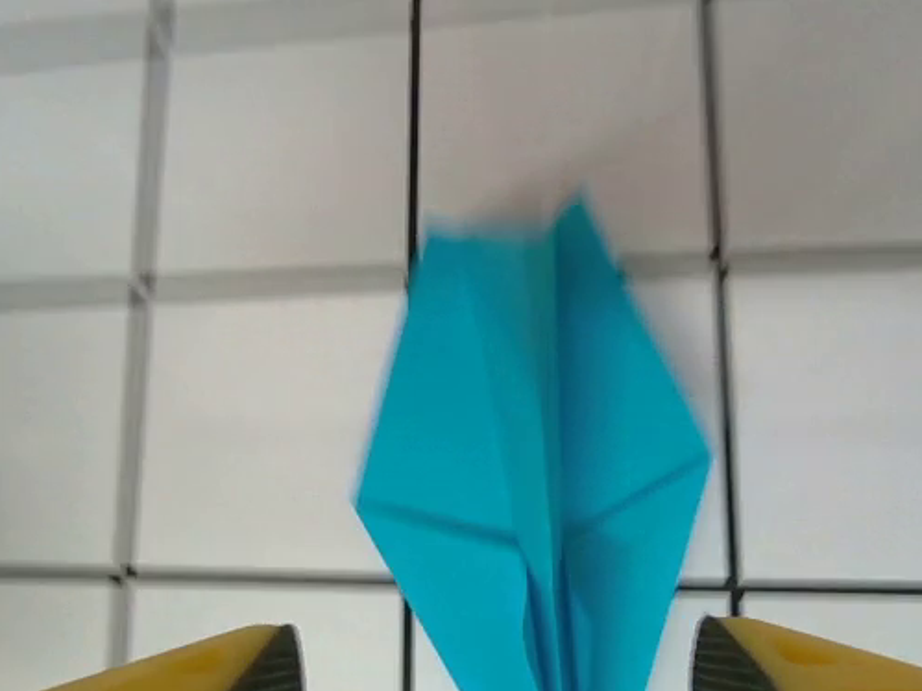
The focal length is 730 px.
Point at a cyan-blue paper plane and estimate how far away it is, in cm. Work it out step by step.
Position in the image: (538, 466)
Edges: (367, 463), (687, 547)
Span in the image = sqrt((687 - 367)**2 + (547 - 463)**2) = 331 px
Actual span ~ 10.2 cm
Depth = focal length * actual span / span in the image = 730 * 10.2 / 331 = 22.5 cm
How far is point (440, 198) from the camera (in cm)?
24.8
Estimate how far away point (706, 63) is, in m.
0.240
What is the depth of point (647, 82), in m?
0.242
